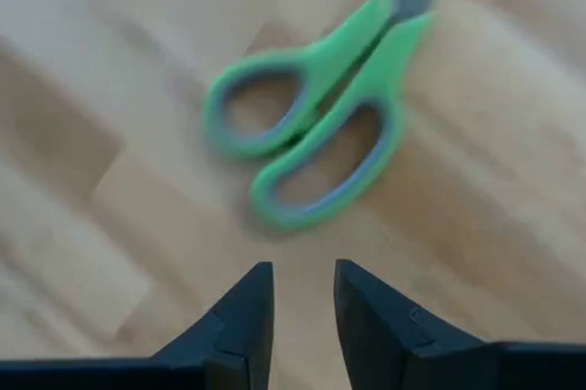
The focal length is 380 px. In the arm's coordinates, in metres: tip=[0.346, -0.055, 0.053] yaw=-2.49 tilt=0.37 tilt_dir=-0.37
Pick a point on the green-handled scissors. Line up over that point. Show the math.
Green-handled scissors: at (332, 63)
Where the gripper would land: (317, 247)
Offset right in the picture ≈ 0.006 m
Offset up in the picture ≈ 0.075 m
Picture right, in the arm's axes = (cos(yaw), sin(yaw)) = (cos(-2.49), sin(-2.49)) = (-0.795, -0.606)
Picture up, in the arm's axes = (-sin(yaw), cos(yaw)) = (0.606, -0.795)
Move = offset right × picture right + offset up × picture up = 0.006 × (-0.795, -0.606) + 0.075 × (0.606, -0.795) = (0.041, -0.063) m
New position = tip + move = (0.346, -0.055) + (0.041, -0.063) = (0.387, -0.118) m
Length of the move = √(0.041² + (-0.063)²) = 0.075 m
Already lined up (within 0.02 m)? 0.075 ≥ 0.02, so no
